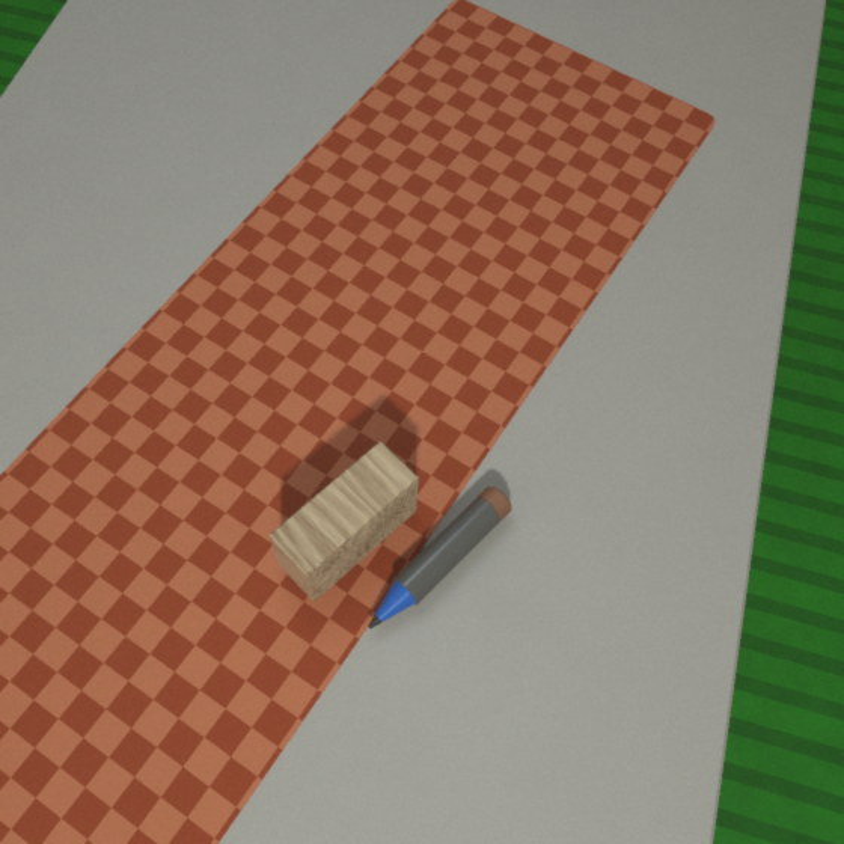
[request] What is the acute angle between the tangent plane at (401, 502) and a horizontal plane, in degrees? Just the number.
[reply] 89
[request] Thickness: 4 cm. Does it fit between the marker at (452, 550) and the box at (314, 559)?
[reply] no
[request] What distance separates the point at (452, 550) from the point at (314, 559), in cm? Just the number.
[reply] 8
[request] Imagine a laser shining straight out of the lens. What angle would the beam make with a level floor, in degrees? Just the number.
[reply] 63
